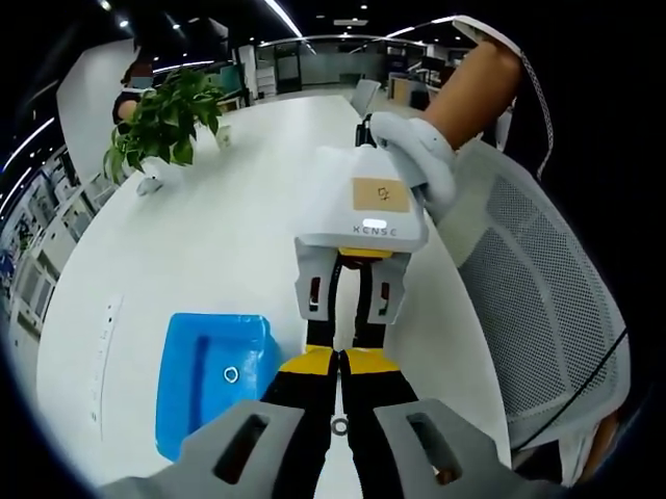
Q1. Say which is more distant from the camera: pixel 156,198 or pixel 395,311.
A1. Pixel 156,198

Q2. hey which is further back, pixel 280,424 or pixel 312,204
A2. Pixel 312,204

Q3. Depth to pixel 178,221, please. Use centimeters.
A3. 38.3 cm

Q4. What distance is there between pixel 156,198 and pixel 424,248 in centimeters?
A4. 69.9 cm

